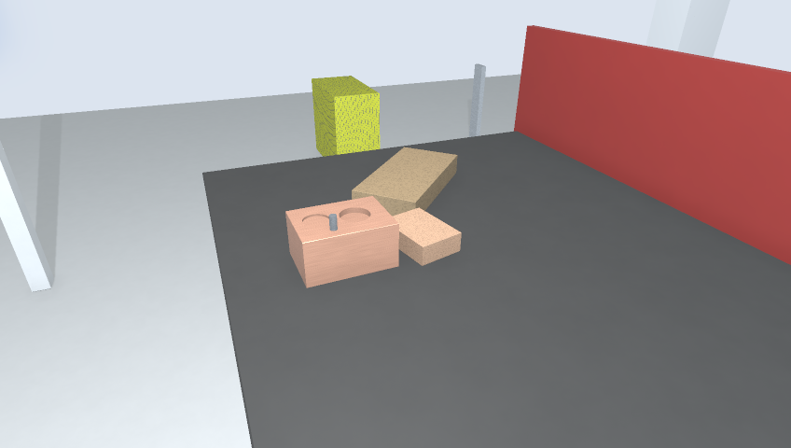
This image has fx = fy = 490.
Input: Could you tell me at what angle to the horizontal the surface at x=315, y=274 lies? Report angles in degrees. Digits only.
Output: 90
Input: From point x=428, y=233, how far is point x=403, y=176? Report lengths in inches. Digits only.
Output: 8.2
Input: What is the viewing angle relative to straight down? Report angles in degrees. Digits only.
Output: 62
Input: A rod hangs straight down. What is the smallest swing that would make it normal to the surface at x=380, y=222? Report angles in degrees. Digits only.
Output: 2
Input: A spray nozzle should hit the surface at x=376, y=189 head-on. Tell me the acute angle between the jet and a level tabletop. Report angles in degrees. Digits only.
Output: 89
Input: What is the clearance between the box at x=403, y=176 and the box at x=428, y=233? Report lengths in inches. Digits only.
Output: 0.3
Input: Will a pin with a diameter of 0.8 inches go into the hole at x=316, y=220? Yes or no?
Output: yes
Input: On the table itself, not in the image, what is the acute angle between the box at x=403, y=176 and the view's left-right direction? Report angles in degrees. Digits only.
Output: 67
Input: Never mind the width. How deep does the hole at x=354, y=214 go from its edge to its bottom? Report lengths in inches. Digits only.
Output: 0.3
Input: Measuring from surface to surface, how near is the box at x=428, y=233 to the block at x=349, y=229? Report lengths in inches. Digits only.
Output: 0.4
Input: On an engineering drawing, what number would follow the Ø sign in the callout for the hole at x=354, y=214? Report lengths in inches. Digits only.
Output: 1.8
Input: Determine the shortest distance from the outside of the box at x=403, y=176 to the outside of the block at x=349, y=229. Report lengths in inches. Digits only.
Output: 2.6
